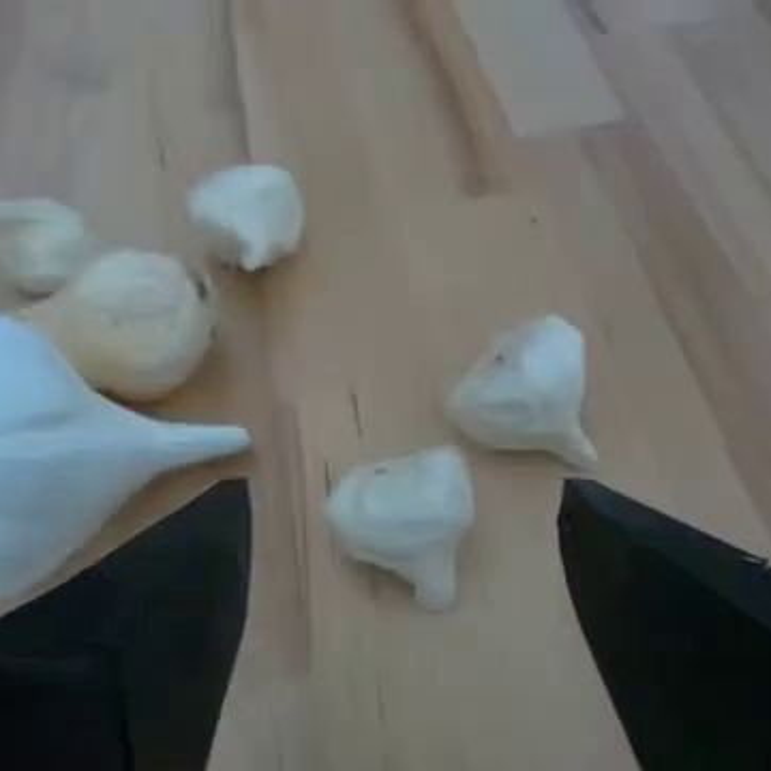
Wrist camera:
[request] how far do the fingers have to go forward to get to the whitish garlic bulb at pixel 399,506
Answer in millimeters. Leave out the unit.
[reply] 38
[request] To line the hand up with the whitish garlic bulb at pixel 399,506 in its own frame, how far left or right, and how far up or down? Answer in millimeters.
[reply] 1 right and 22 down
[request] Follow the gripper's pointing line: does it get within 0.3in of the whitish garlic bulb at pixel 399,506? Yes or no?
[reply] no
